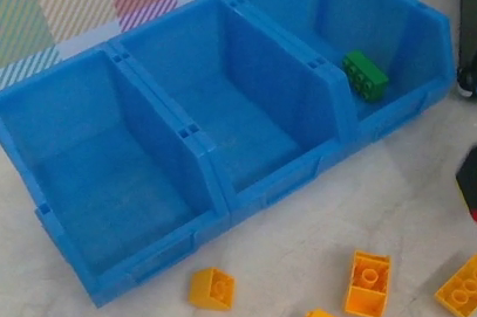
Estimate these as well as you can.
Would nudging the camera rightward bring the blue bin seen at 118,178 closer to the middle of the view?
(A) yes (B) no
B
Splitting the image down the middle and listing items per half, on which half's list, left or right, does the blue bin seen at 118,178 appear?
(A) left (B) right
A
